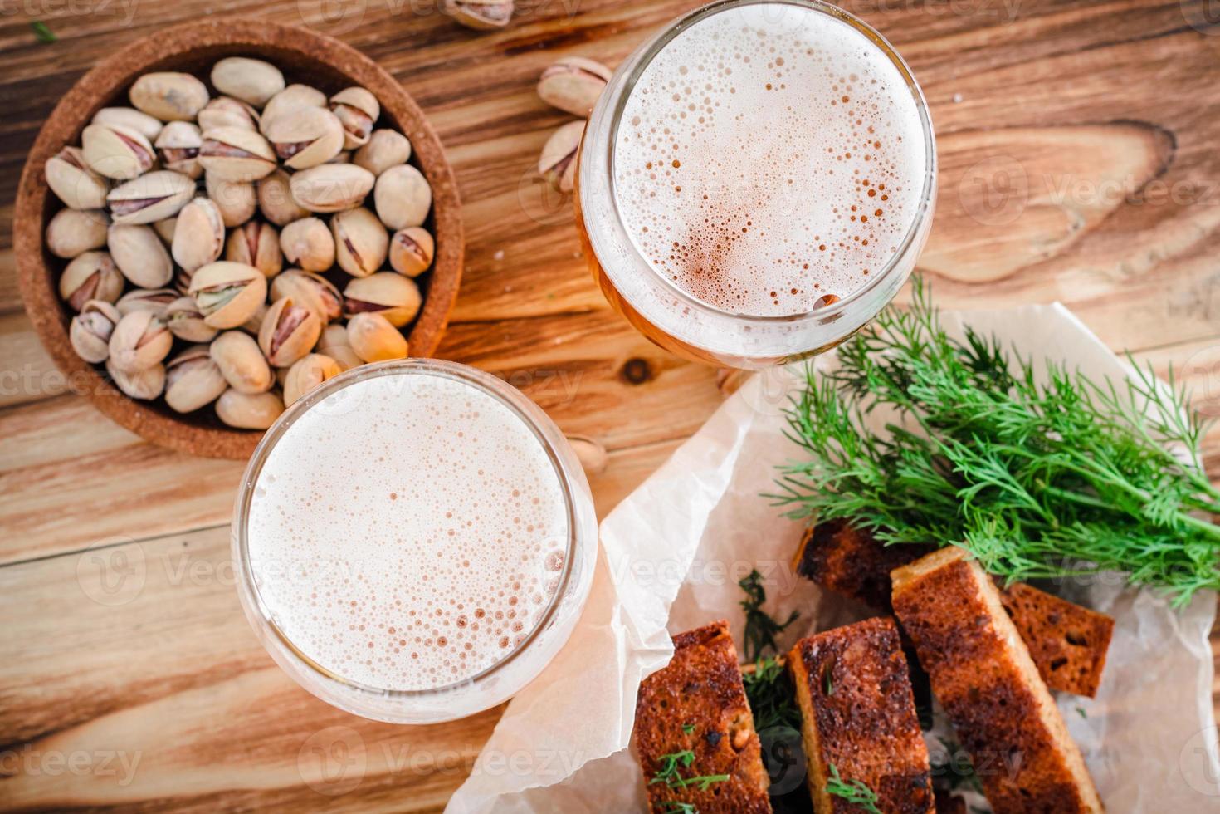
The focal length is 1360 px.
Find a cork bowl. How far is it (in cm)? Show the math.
Position in the image: (200, 59)
Edges: (36, 330), (394, 80)
Size in the image = √((394 − 36)² + (330 − 80)²) = 437 px
Physical size ≈ 11.2 cm
Distance from the camera = focal length × physical size / size in the image = 1360 × 11.2 / 437 = 34.9 cm
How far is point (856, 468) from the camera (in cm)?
35.1
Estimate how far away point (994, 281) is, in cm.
38.8
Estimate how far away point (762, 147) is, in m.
0.313
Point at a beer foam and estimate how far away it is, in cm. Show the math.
Position in the image: (407, 532)
Edges: (270, 610), (545, 452)
Size in the image = √((545 − 270)² + (610 − 452)²) = 317 px
Physical size ≈ 7.3 cm
Distance from the camera = focal length × physical size / size in the image = 1360 × 7.3 / 317 = 31.3 cm
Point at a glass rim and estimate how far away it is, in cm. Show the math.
Position in the image: (393, 369)
Edges: (241, 595), (554, 425)
Size in the image = √((554 − 241)² + (595 − 425)²) = 356 px
Physical size ≈ 8.2 cm
Distance from the camera = focal length × physical size / size in the image = 1360 × 8.2 / 356 = 31.3 cm
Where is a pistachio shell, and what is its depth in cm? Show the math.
Position in the image: (150, 197)
Edges: (110, 208), (194, 184)
Size in the image = √((194 − 110)² + (208 − 184)²) = 87 px
Physical size ≈ 2.3 cm
Distance from the camera = focal length × physical size / size in the image = 1360 × 2.3 / 87 = 36.0 cm
